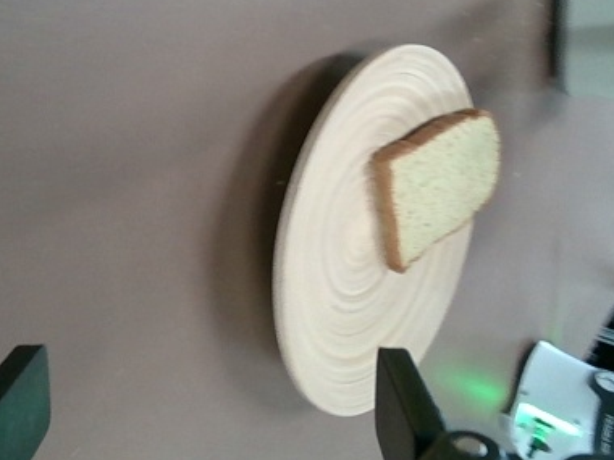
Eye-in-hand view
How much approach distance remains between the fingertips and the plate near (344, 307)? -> 33.9 centimetres
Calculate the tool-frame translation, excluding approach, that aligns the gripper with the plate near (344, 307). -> Right: 8.6 centimetres, down: 9.3 centimetres
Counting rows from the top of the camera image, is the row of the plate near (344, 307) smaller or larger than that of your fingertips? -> Smaller
